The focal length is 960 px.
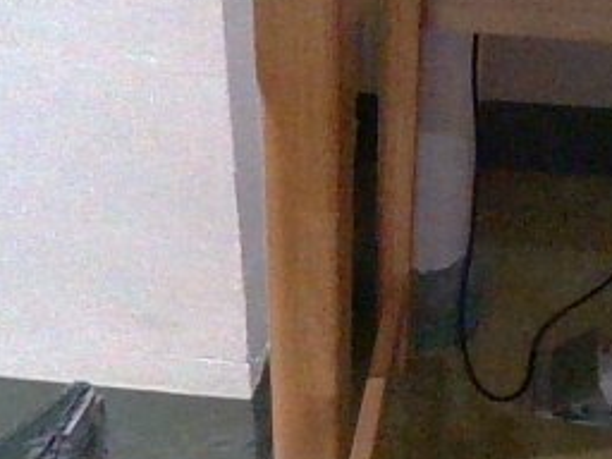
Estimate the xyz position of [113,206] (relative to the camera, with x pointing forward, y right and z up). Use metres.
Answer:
(0.814, -0.158, 0.019)

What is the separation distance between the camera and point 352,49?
1.404 feet

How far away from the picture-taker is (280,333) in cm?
48.1

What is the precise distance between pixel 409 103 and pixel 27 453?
833 mm

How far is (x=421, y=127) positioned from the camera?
96.0 cm

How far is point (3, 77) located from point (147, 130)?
0.381 feet

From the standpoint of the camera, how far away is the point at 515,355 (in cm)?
109.0

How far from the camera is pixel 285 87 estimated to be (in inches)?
16.13

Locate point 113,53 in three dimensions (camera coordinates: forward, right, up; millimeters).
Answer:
(736, -143, 133)

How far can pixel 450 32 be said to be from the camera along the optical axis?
899 mm

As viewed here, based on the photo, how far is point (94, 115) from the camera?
2.522 feet

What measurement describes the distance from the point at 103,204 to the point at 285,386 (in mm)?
367

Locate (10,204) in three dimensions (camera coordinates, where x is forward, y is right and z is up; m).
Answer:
(0.831, -0.247, 0.021)

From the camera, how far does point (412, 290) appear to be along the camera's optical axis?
1.05 metres

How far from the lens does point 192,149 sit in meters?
0.77

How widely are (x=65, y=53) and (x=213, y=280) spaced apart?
22.7 cm

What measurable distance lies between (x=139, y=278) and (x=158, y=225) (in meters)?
0.06
